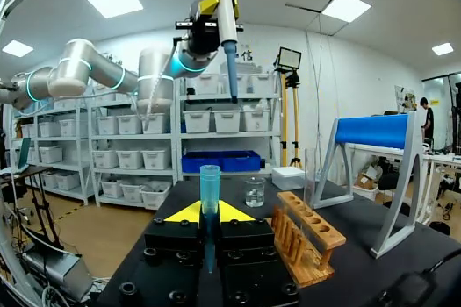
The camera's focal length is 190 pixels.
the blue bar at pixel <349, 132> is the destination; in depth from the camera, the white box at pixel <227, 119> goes closer
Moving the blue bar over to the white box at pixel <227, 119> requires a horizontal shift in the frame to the left.
